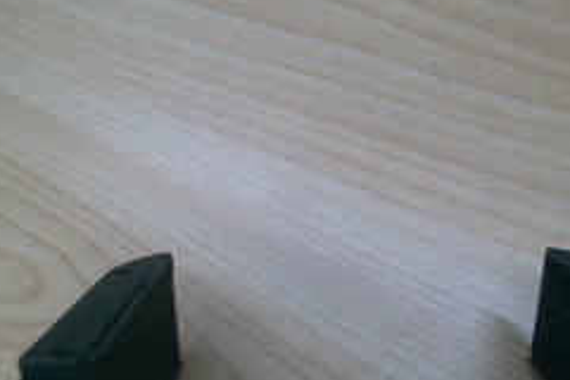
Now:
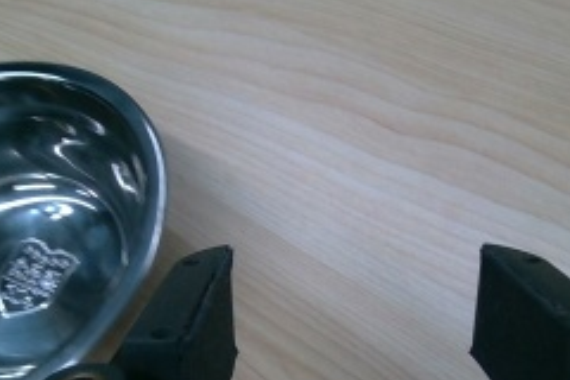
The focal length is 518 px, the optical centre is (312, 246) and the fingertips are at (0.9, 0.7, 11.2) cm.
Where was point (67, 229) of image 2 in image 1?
out of view
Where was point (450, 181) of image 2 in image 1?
[229, 11]
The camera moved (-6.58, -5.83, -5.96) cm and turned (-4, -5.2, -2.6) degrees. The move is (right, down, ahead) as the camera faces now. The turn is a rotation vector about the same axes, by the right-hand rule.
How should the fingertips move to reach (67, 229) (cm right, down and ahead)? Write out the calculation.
In image 1: out of view, so can't triangulate
Depth ~ 21.0 cm
Right of the camera = (x - centre x) * depth / focal length = (67 - 312) * 21.0 / 518 = -9.9 cm
Down from the camera = (y - centre y) * depth / focal length = (229 - 246) * 21.0 / 518 = -0.7 cm
Offset = (right, down, depth) - fingertips = (-9.9, -0.7, 21.0) - (0.9, 0.7, 11.2) = (-10.8, -1.4, 9.8) cm
Is that point where the fingertips would close? no
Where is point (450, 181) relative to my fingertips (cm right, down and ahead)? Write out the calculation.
In image 1: (229, 11)
Lens distortion: small
Without the rotation = (229, 11) rotated by (4, 5.2, 2.6) degrees = (286, -34)
Parallax in y = -34 - 181 = -215 px
Pixels from centre = -34 - 246 = -280 px
Depth = (focal length * move down - pixels from centre * move ahead) / parallax = (518 * (-5.83) - (-280) * (-5.96)) / (-215) = (-3019.94 - 1668.8) / (-215) = -4688.74 / (-215) = 21.8 cm
Right of the camera = (x - centre x) * depth / focal length = (450 - 312) * 21.8 / 518 = 5.8 cm
Down from the camera = (y - centre y) * depth / focal length = (181 - 246) * 21.8 / 518 = -2.7 cm
Offset = (right, down, depth) - fingertips = (5.8, -2.7, 21.8) - (0.9, 0.7, 11.2) = (4.9, -3.4, 10.6) cm
Is that point where the fingertips would close? no
